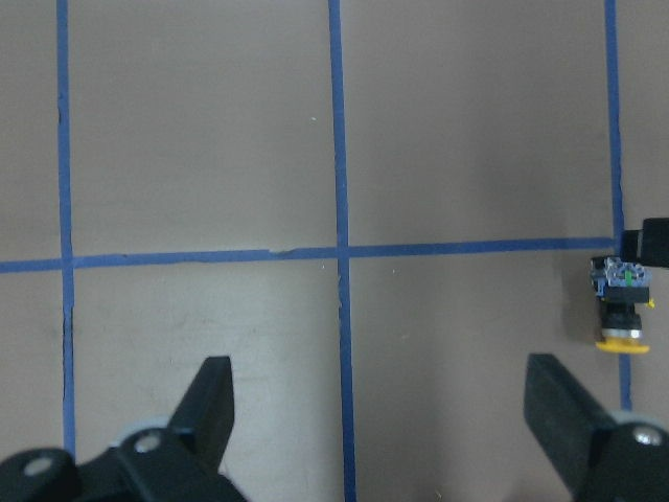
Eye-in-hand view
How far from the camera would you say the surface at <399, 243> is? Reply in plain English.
Measured from the camera, the surface at <399, 243> is 0.421 m away.

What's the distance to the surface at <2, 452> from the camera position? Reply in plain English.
The surface at <2, 452> is at a depth of 0.417 m.

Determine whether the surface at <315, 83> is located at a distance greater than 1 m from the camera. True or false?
false

